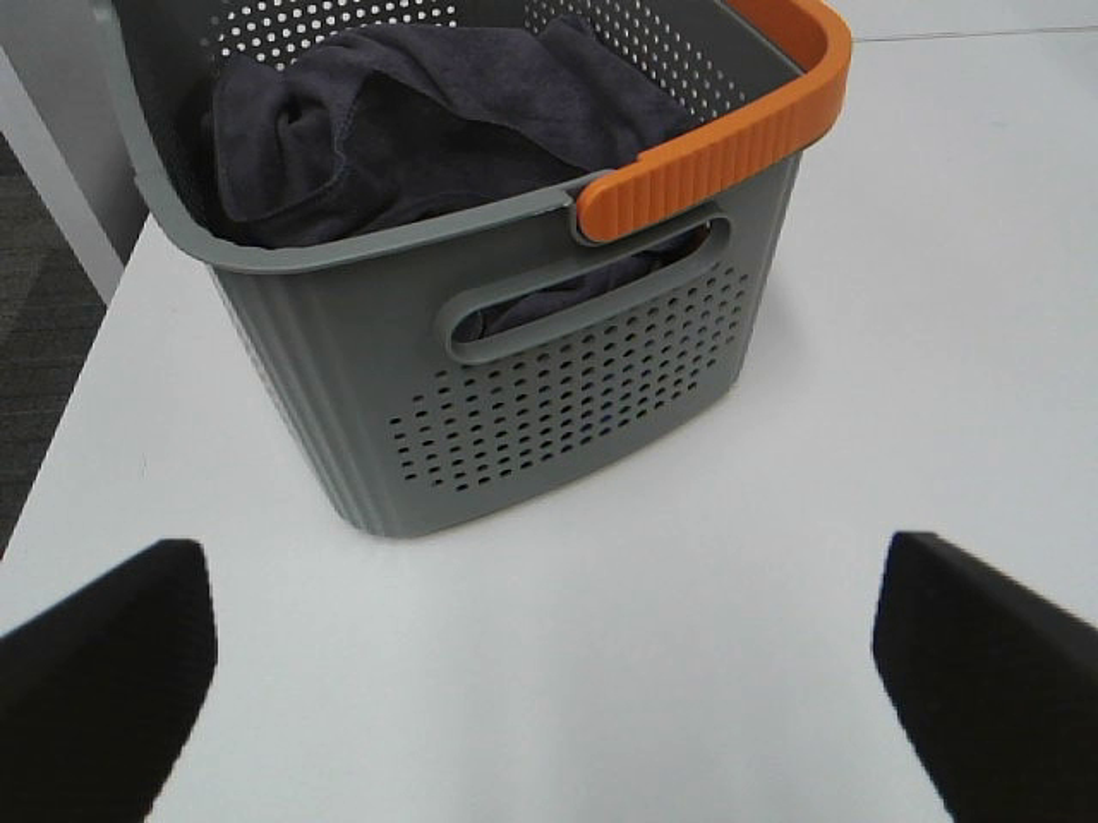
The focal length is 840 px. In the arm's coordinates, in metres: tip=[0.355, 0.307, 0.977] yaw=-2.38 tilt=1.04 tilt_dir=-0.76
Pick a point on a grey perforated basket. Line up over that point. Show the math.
Grey perforated basket: pixel (567, 395)
Going straight down, the gripper lands: below the picture
Gap right in the picture ≈ 0.000 m
Gap up in the picture ≈ 0.167 m
Picture right, in the arm's axes = (cos(yaw), sin(yaw)) = (cos(-2.38), sin(-2.38)) = (-0.724, -0.690)
Picture up, in the arm's axes = (-sin(yaw), cos(yaw)) = (0.690, -0.724)
Move = gap right · picture right + gap up · picture up = 0.000 · (-0.724, -0.690) + 0.167 · (0.690, -0.724) = (0.115, -0.121) m
Target = tip + move = (0.355, 0.307) + (0.115, -0.121) = (0.470, 0.186) m
Length of the move = √(0.115² + (-0.121)²) = 0.167 m
Lined up before moving (within 0.02 m)? 0.167 ≥ 0.02, so no
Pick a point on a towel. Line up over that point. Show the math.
Towel: pixel (428, 122)
Going straight down, the gripper lands: below the picture
Gap right in the picture ≈ -0.066 m
Gap up in the picture ≈ 0.317 m
Picture right, in the arm's axes = (cos(yaw), sin(yaw)) = (cos(-2.38), sin(-2.38)) = (-0.724, -0.690)
Picture up, in the arm's axes = (-sin(yaw), cos(yaw)) = (0.690, -0.724)
Move = gap right · picture right + gap up · picture up = -0.066 · (-0.724, -0.690) + 0.317 · (0.690, -0.724) = (0.267, -0.184) m
Target = tip + move = (0.355, 0.307) + (0.267, -0.184) = (0.622, 0.123) m
Length of the move = √(0.267² + (-0.184)²) = 0.324 m
Lined up before moving (within 0.02 m)? 0.324 ≥ 0.02, so no
